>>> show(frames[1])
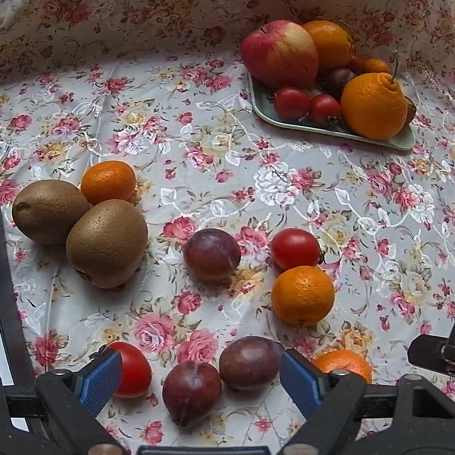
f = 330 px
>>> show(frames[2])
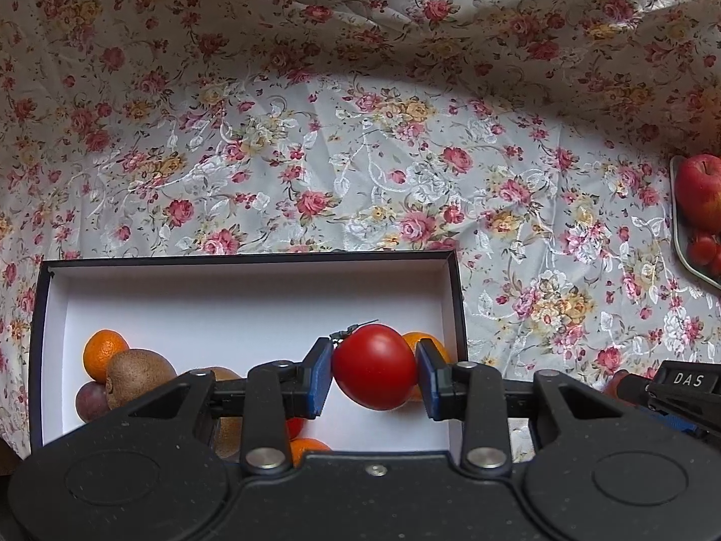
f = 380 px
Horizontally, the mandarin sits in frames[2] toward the left.
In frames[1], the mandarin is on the right.
